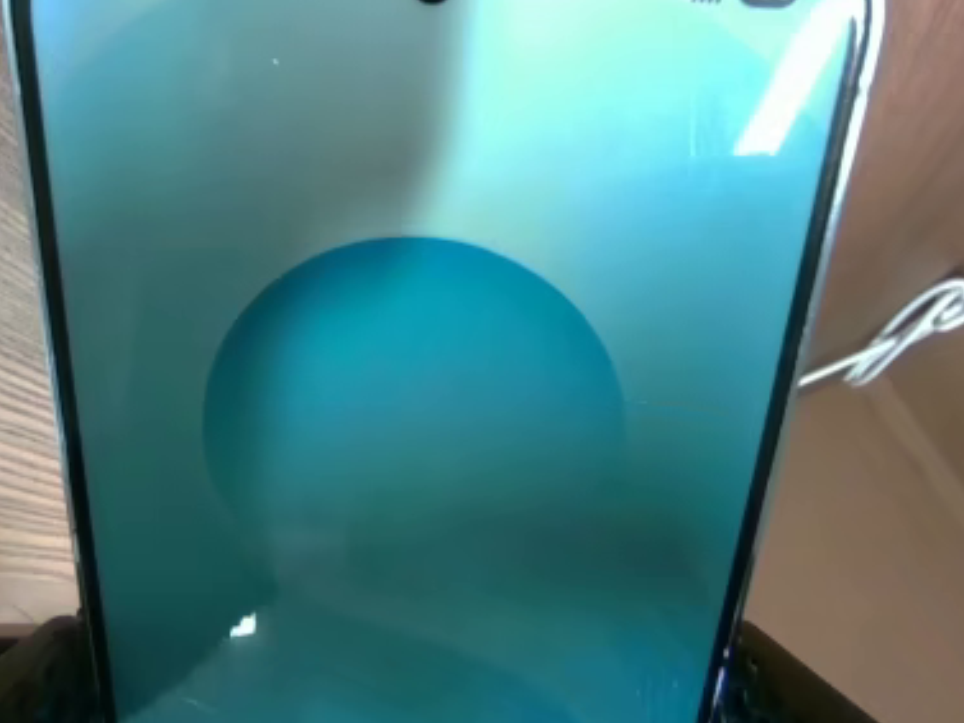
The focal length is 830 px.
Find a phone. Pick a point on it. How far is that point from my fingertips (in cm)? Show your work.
Where the fingertips would meet: pixel (394, 665), depth ~ 9.5 cm
Phone: pixel (438, 144), depth ~ 6.9 cm
Forward = object depth - fingertip depth = 6.9 - 9.5 = -2.6 cm
Right of the fingertips ~ 0.4 cm
Down from the fingertips ~ -5.3 cm
Distance = sqrt(forward**2 + right**2 + down**2) = sqrt((-2.6)**2 + 0.4**2 + (-5.3)**2) = 5.9 cm
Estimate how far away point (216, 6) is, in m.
0.07
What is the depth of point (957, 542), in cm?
82.0
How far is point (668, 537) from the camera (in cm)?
8.2
